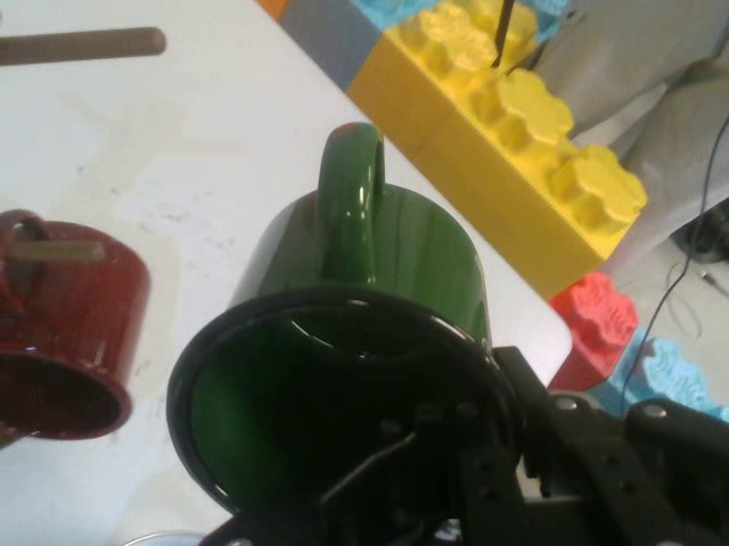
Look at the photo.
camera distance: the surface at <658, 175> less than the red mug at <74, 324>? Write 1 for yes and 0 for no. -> 0
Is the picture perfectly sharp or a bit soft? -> A bit soft
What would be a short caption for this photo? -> Robot gripper reaching a green mug
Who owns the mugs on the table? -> I can't tell from the photo who owns them.
